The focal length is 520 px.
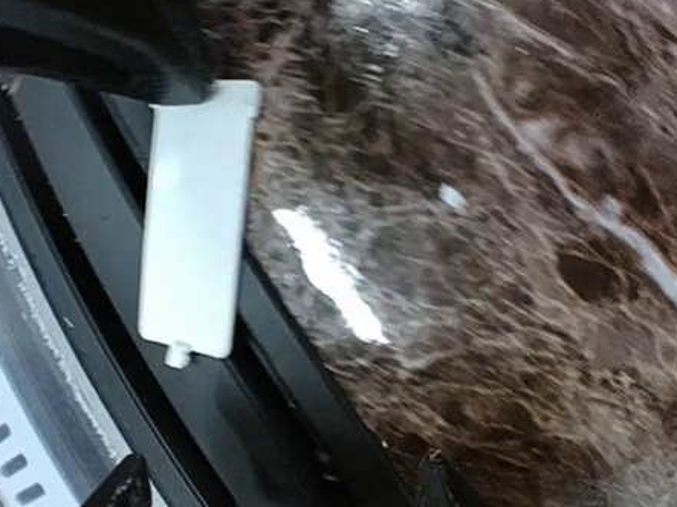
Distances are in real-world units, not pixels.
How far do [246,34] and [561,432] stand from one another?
0.363 feet

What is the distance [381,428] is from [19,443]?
11.0cm

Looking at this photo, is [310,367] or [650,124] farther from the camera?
[310,367]

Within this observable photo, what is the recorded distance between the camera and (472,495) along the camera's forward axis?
80 millimetres

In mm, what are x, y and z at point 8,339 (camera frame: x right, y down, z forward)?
(-95, 27, 129)

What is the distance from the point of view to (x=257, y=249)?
112 millimetres

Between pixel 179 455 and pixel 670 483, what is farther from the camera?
pixel 179 455

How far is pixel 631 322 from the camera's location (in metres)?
0.10

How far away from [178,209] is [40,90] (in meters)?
0.06

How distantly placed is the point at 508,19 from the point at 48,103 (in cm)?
11.9

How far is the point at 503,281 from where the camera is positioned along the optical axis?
101mm

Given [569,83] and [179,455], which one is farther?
[179,455]

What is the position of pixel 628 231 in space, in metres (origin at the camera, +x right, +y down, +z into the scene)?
(0.058, -0.003, 0.094)

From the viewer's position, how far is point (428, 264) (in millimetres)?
104

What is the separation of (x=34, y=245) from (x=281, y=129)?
0.08 metres

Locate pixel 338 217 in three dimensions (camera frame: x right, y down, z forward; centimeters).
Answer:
(0.0, -0.7, 10.8)

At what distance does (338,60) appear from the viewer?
4.15 inches

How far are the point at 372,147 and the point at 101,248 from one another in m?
0.07

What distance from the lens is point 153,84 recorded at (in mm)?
91

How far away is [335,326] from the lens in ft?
0.36

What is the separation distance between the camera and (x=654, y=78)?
90 millimetres
